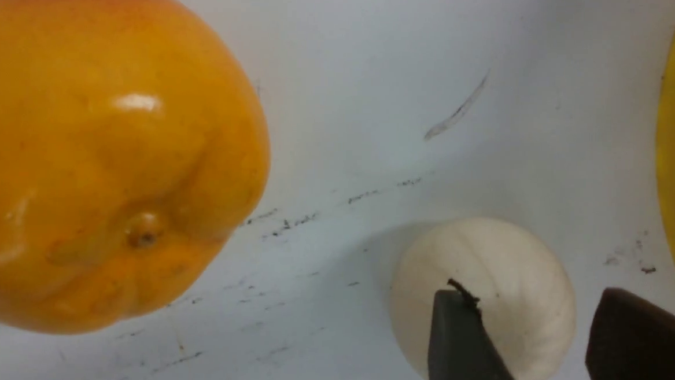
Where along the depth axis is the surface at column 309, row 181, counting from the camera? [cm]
16.2 cm

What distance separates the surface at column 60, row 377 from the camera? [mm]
169 mm

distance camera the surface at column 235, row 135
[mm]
111 mm

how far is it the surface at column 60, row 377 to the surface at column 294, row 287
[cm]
8.2 cm

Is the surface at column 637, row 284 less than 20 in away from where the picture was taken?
Yes

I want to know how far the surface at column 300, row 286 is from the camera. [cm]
16.7 cm

